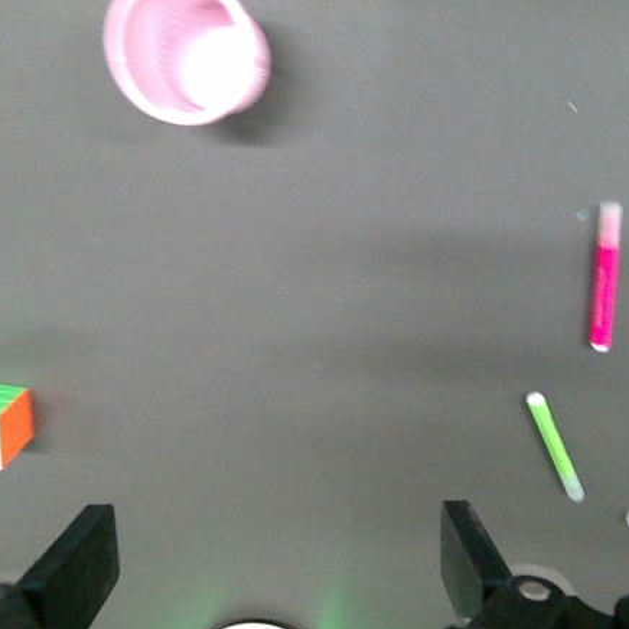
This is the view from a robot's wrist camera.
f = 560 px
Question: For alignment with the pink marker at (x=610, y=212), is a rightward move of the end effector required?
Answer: Yes.

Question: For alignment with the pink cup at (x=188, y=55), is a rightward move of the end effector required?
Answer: No.

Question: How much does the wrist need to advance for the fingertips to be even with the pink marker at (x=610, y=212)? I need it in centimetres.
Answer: About 32cm.

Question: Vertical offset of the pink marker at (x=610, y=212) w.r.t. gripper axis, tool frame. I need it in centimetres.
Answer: 13cm up.

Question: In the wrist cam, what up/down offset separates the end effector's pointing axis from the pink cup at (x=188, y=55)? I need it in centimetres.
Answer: 25cm up.

